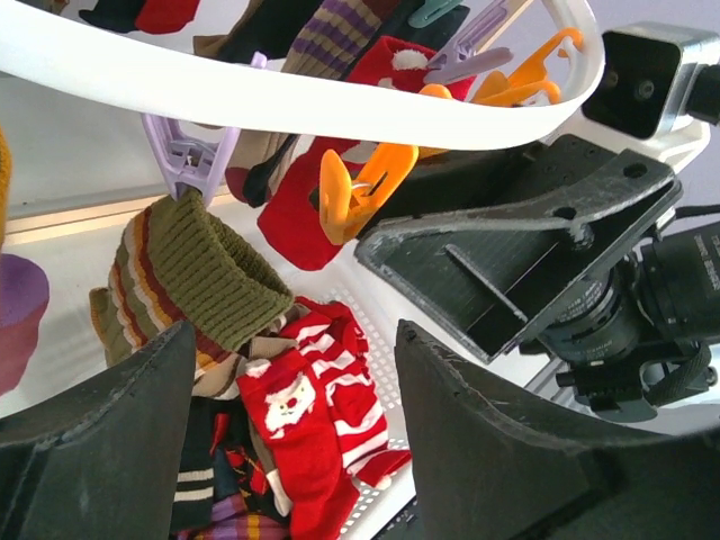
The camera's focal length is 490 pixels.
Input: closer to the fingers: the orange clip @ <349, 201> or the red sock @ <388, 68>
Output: orange clip
